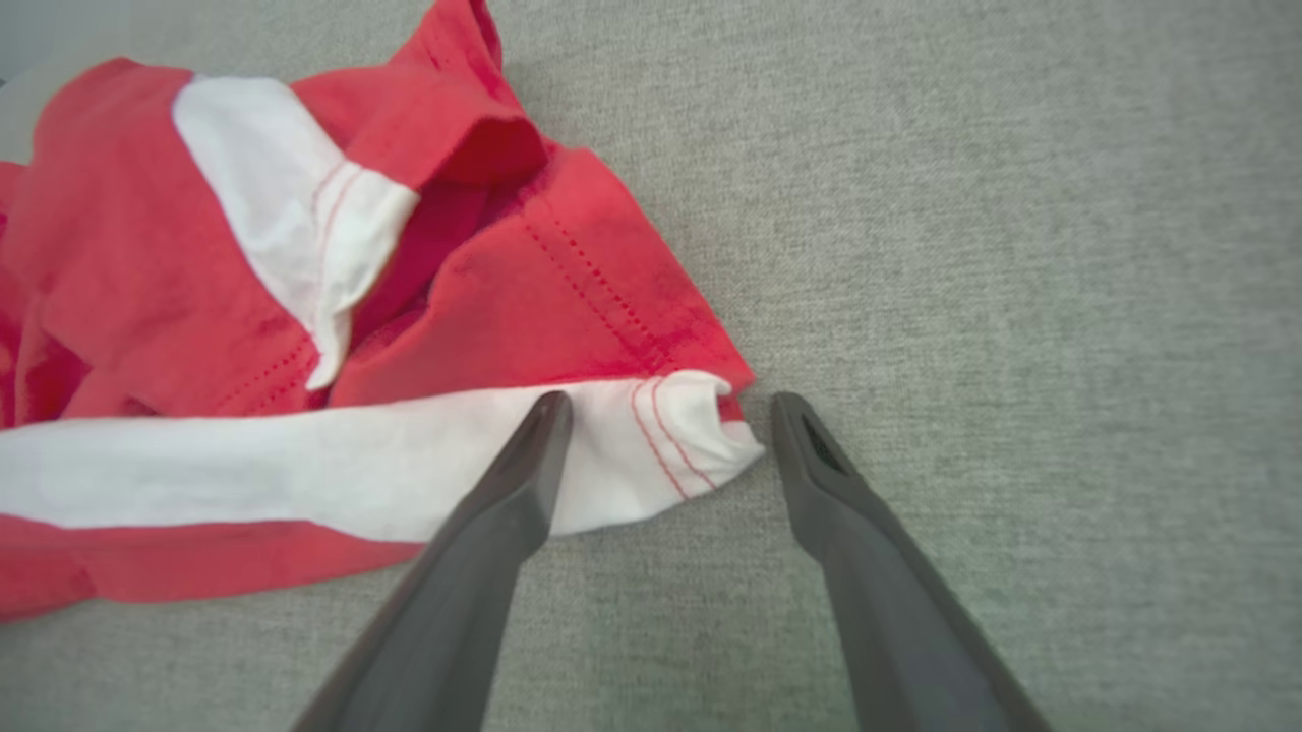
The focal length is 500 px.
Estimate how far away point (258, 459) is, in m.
0.10
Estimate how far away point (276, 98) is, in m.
0.11
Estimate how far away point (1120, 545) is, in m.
0.08
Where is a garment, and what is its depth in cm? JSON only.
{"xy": [153, 254], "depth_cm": 10.0}
